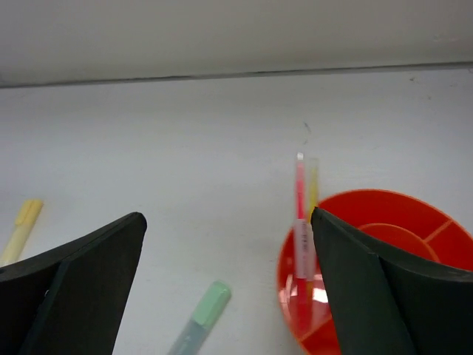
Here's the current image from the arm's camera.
In the left-right direction, the pale yellow marker at x=28, y=214 is displaced from the claw by 12in to the left.
Along where the gripper points, the separation between its tips and the pale yellow marker at x=28, y=214 is 6in.
